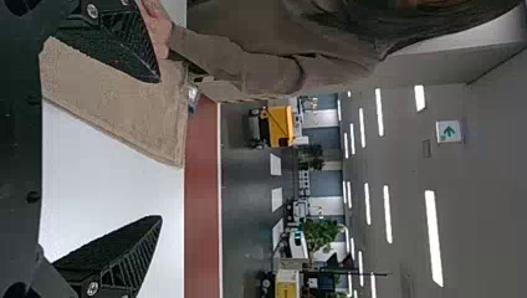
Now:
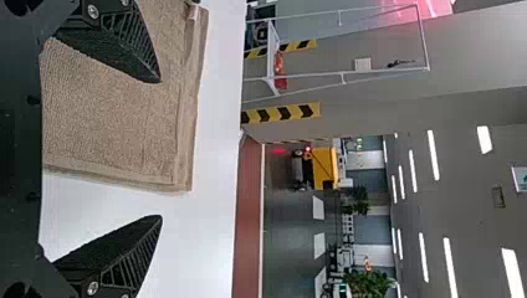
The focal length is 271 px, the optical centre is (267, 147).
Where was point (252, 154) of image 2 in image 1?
[208, 113]
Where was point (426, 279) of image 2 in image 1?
[369, 222]
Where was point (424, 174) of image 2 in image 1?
[371, 131]
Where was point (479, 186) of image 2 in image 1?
[413, 140]
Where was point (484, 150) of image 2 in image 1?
[418, 108]
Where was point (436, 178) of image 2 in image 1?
[381, 134]
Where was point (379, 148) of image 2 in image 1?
[334, 107]
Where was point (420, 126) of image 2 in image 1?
[364, 85]
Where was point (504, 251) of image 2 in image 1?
[426, 193]
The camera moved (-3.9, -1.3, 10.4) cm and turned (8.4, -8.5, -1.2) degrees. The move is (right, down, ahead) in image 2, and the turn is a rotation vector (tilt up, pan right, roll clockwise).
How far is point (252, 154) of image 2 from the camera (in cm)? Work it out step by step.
Same point in image 1: (208, 113)
Lens distortion: small
Without the rotation = (208, 113) rotated by (-8.4, 8.5, 1.2) degrees = (250, 152)
Disparity in x = 250 - 252 = -2 px, too small to triangulate
Depth ≈ 297.3 cm
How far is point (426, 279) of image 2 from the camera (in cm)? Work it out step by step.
Same point in image 1: (369, 222)
Lens distortion: small
Without the rotation = (369, 222) rotated by (-8.4, 8.5, 1.2) degrees = (423, 277)
Disparity in x = 423 - 426 = -3 px, too small to triangulate
Depth ≈ 687.1 cm
